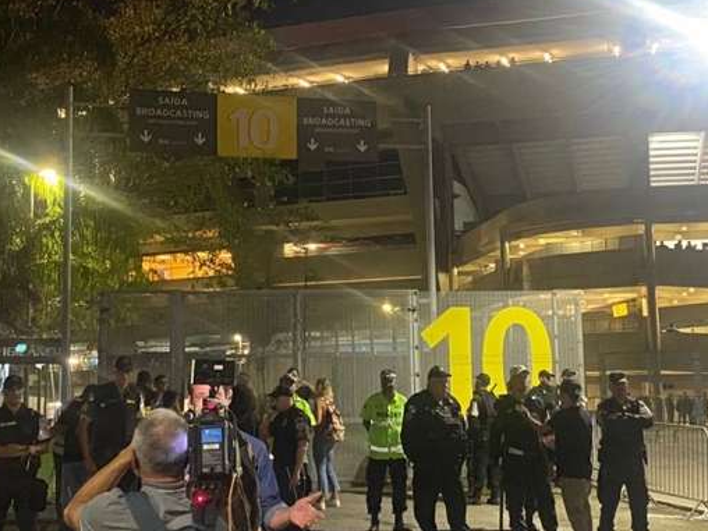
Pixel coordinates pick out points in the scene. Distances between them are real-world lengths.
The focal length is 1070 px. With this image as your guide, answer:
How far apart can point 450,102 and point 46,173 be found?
28.6 metres

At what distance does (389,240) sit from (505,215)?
1343 centimetres

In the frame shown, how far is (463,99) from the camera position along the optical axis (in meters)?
45.6

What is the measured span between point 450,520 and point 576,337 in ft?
30.5

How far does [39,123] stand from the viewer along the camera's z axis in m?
18.5

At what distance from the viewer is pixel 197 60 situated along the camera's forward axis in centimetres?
2292

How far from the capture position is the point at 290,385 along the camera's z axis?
1143 centimetres

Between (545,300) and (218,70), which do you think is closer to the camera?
(545,300)

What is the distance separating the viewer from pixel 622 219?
46949mm

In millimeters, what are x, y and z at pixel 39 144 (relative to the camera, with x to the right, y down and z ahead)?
(-5364, -2072, 18278)

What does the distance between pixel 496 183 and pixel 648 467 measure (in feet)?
125

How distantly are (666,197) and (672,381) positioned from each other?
321 inches

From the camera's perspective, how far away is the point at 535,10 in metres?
53.5

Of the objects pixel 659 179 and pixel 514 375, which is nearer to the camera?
pixel 514 375

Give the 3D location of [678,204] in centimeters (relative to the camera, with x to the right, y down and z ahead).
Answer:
(1428, -270, 4691)

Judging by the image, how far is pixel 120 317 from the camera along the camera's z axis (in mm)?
17701

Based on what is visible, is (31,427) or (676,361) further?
(676,361)

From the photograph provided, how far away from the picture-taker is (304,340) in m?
18.1

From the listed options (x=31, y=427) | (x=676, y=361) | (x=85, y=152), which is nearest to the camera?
(x=31, y=427)

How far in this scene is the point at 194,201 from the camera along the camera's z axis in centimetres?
2467

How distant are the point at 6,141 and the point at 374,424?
836cm

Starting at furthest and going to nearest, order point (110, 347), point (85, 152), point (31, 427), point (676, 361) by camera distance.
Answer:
point (676, 361) > point (85, 152) > point (110, 347) > point (31, 427)

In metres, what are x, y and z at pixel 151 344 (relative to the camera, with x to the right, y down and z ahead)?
(-3.27, 1.28, 17.43)
